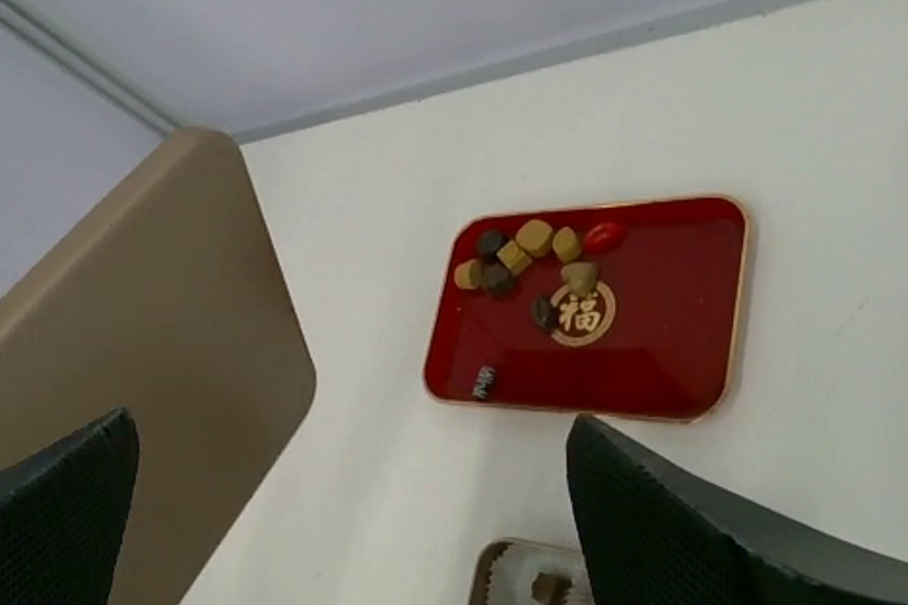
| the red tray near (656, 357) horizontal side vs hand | Right |
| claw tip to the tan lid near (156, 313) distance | 5 inches |
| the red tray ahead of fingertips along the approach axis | 10 inches |
